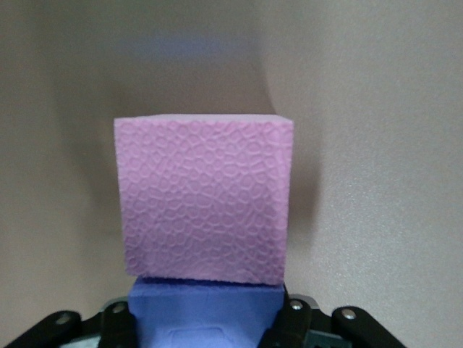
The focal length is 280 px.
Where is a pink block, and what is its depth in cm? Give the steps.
Pixel: (205, 177)
Opposite edges: (119, 192), (287, 200)
Span in pixels = √((287 − 119)² + (200 − 192)²) = 168 px
Physical span ≈ 6.1 cm
Depth = focal length × physical span / span in pixels = 280 × 6.1 / 168 = 10.2 cm
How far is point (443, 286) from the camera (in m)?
0.15
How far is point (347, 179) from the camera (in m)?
0.15
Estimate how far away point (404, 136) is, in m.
0.14
